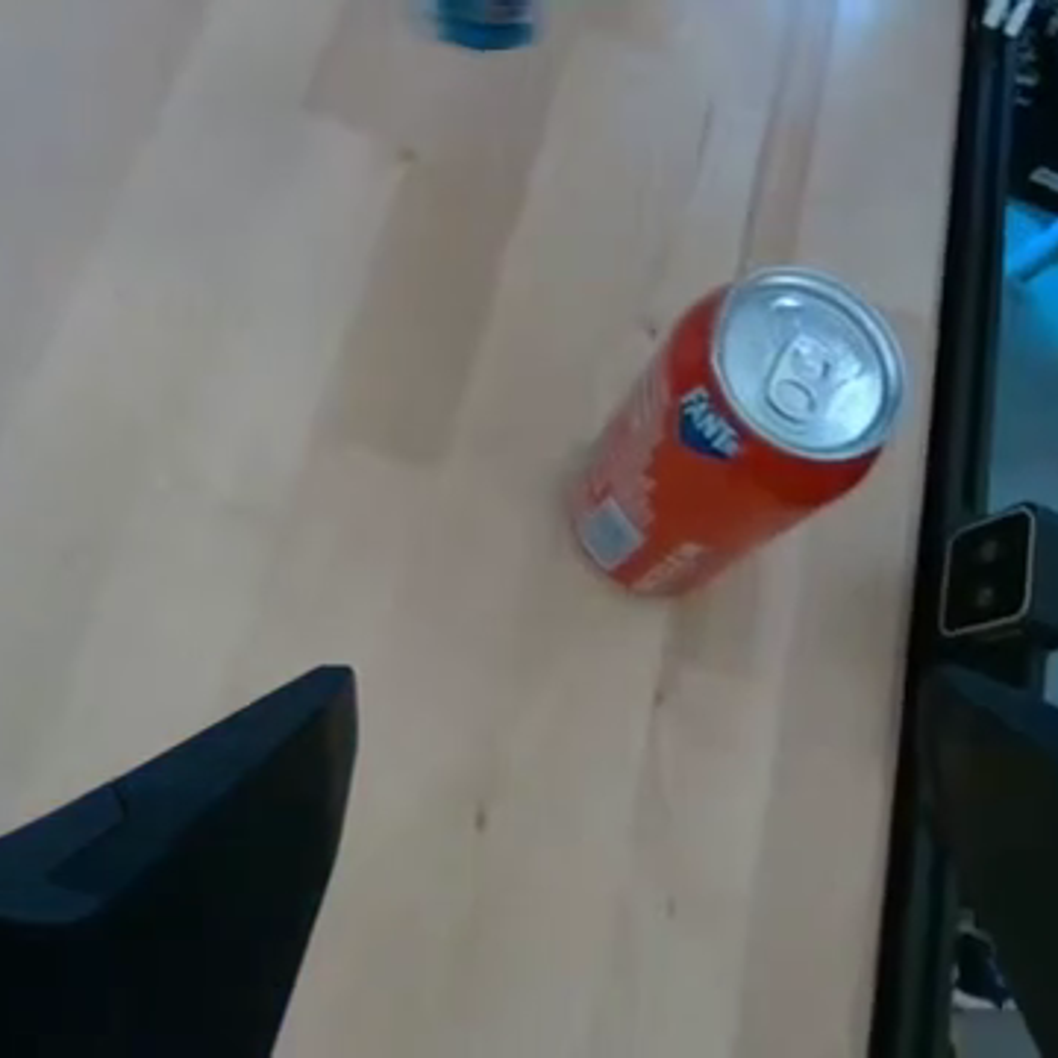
Exceeds 90 millimeters in width: the red can at [750, 427]? (yes/no) -> No.
What is the depth value of the red can at [750, 427]? Answer in millimetres. -> 232
